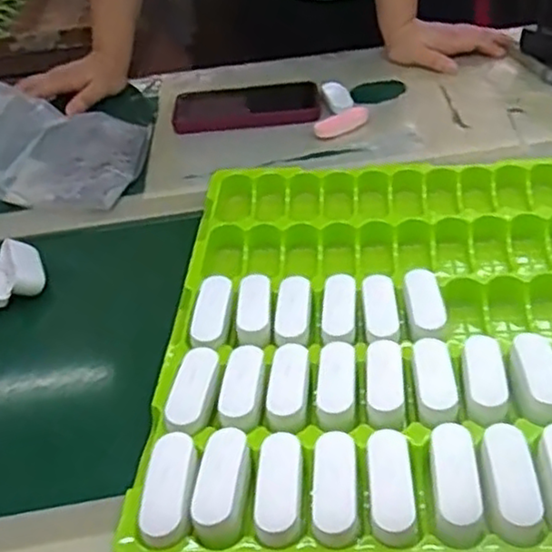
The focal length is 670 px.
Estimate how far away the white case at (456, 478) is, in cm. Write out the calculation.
Opposite edges: (452, 423), (461, 548)
Real span ≈ 6.8 cm
Span in the image = √((461 − 452)² + (548 − 423)²) = 125 px
Distance = focal length × real span / span in the image = 670 × 6.8 / 125 = 36.4 cm
